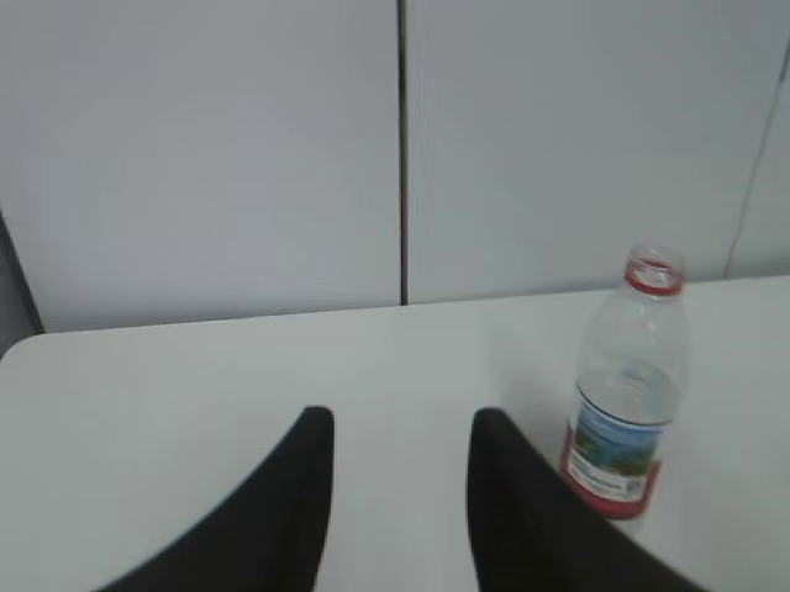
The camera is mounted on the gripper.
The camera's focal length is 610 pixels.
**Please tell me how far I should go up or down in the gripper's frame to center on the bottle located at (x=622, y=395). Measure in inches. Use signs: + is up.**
-4.7

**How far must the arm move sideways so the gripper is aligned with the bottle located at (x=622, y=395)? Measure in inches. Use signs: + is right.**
5.1

